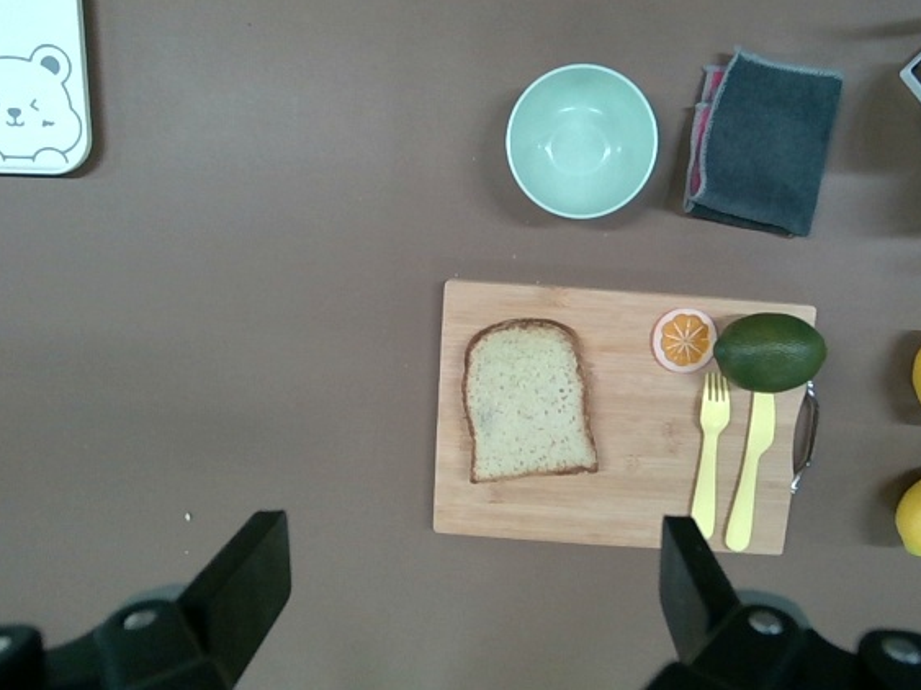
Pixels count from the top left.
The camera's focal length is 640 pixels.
- What left-right shift would put the TCP in line with the orange slice?
- 16 centimeters to the right
- Looking at the image, how far left or right of the fingertips is the wooden cutting board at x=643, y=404?
- 12 centimeters to the right
